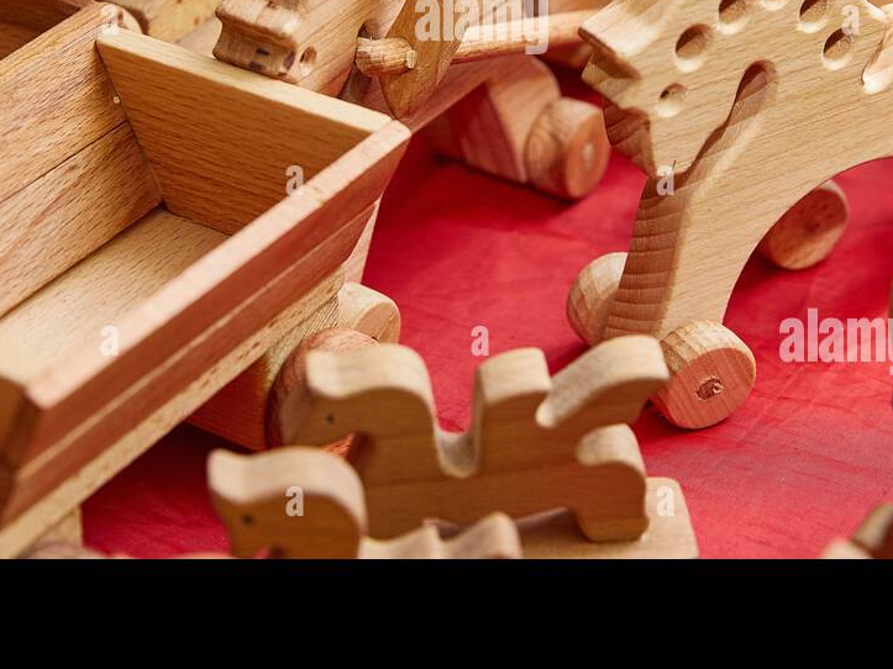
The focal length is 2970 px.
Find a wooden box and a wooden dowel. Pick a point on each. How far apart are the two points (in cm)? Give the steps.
Wooden box: at (58, 278), depth ≈ 83.9 cm
Wooden dowel: at (476, 42), depth ≈ 85.2 cm
Difference across the image ≈ 13.5 cm
Depth difference = 85.2 − 83.9 = 1.3 cm
Distance = √(difference across the image² + depth difference²) = √(13.5² + 1.3²) = 13.6 cm
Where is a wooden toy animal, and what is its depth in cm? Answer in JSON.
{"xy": [796, 109], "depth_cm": 81.0}
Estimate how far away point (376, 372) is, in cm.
72.8
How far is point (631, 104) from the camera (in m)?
0.779
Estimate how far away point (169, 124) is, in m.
0.836
